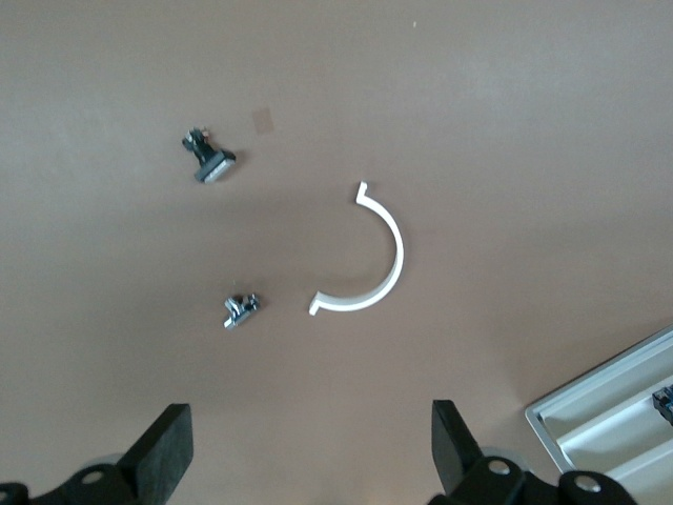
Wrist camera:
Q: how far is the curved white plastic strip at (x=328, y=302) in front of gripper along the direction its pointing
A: 40.0cm
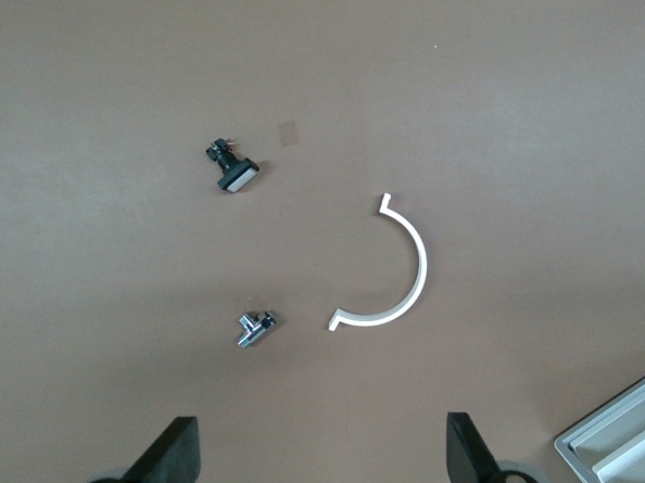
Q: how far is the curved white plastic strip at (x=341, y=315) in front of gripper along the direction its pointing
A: 39.4cm
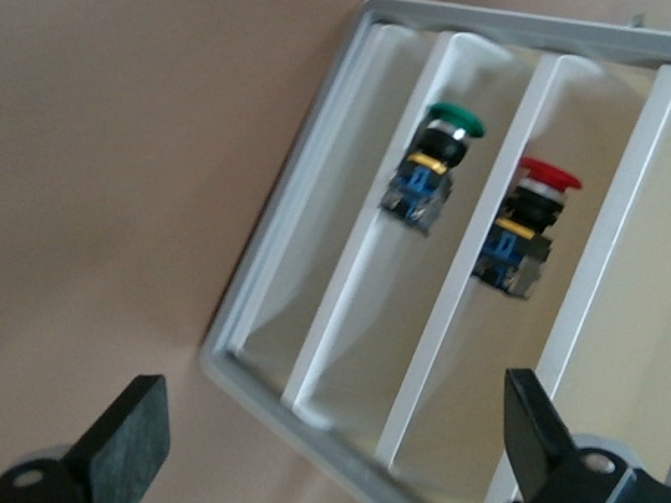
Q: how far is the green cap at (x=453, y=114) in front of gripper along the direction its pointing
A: 19.1cm
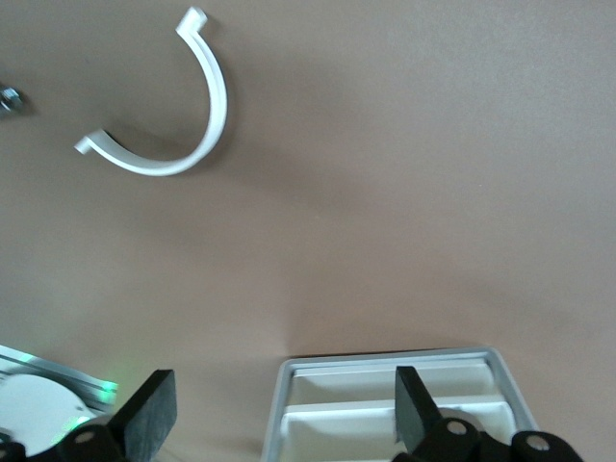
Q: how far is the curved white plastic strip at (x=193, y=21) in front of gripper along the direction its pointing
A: 18.6cm
